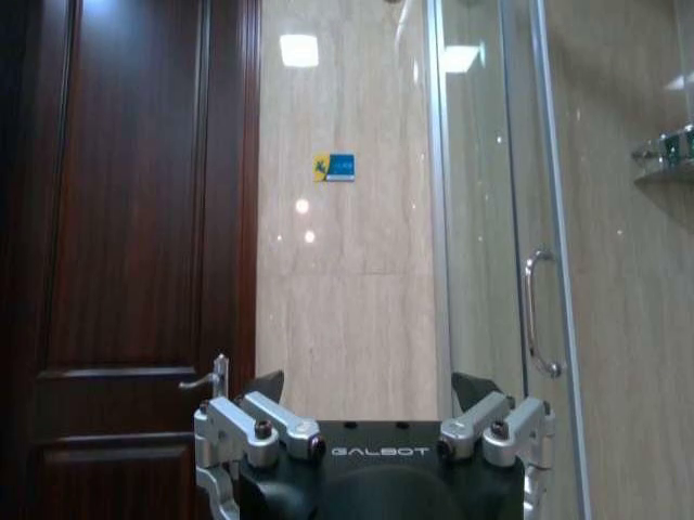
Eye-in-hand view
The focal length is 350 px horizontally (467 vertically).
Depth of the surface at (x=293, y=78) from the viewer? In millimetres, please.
1022
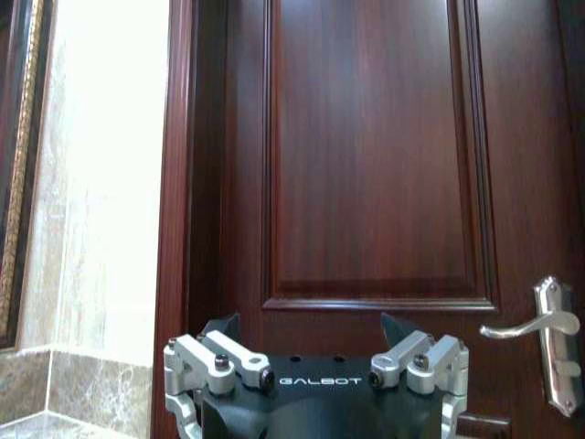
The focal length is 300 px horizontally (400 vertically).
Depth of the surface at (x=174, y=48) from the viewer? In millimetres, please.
660
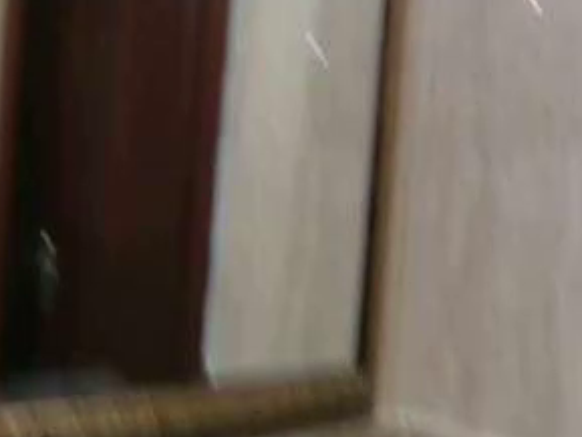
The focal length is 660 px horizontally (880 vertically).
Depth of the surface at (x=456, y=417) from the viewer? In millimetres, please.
846
